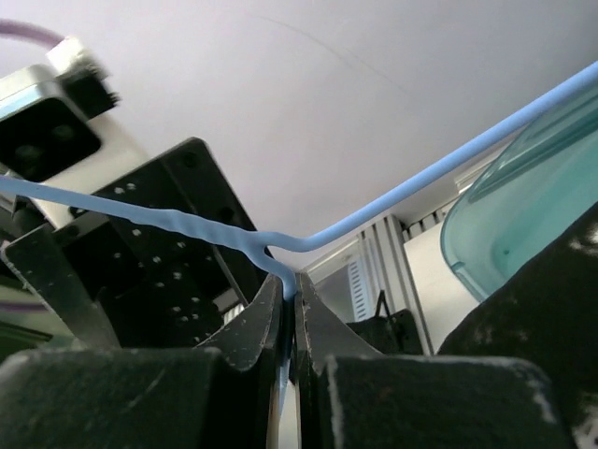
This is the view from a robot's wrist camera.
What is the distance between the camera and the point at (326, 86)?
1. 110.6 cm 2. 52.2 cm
2
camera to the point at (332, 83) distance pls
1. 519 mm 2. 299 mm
1
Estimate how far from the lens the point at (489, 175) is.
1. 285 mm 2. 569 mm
2
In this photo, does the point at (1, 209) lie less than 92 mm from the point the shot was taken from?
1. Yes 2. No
2
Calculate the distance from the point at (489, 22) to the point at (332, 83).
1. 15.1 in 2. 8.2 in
2
